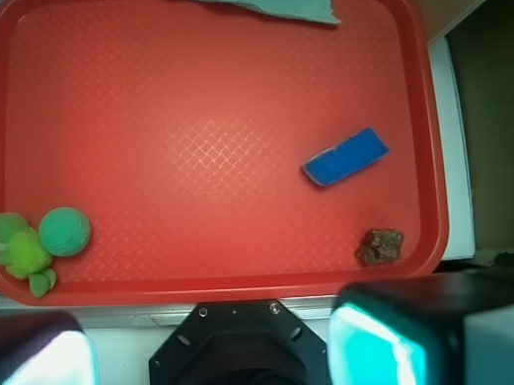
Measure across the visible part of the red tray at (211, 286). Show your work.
Real size ≈ 27.2 cm
Edges: (213, 4), (213, 300)
Size in pixels = 300 - 4 = 296 px
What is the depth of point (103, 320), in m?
0.289
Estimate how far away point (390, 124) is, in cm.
29.6
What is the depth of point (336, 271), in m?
0.285
